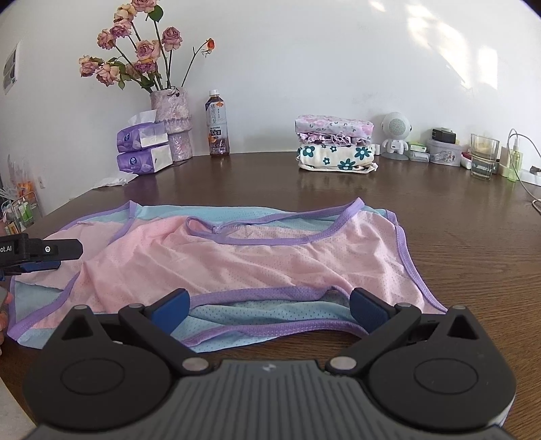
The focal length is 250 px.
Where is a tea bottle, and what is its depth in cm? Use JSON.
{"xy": [216, 127], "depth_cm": 71.1}
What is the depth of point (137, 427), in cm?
3.1
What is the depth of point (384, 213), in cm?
28.4
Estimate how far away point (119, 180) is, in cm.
58.4
